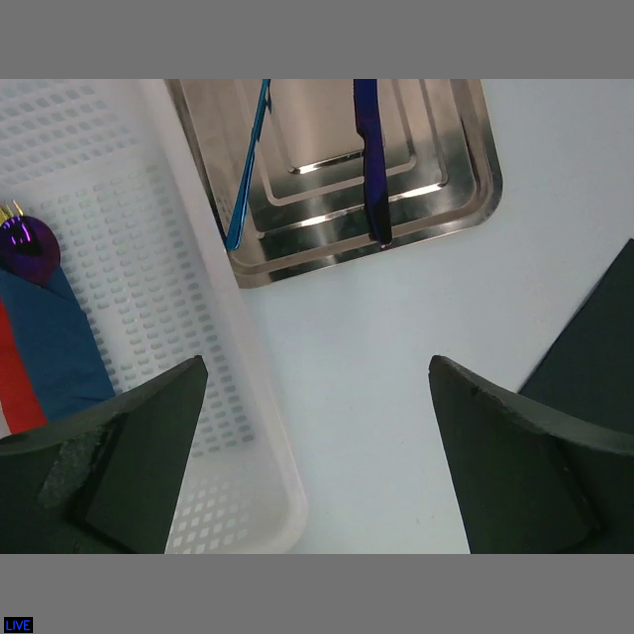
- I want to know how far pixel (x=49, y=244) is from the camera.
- 31.0 cm
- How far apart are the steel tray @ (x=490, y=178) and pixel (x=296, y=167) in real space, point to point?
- 16.8 cm
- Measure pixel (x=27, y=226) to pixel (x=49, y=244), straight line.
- 1.9 cm
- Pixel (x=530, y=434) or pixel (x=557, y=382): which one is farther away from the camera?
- pixel (x=557, y=382)
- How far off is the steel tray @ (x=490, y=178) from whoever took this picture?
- 33.3 cm
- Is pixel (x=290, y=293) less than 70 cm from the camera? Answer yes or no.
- yes
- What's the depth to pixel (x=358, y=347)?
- 34.7 cm
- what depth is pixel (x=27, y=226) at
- 30.0 cm
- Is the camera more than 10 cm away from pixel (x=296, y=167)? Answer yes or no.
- yes
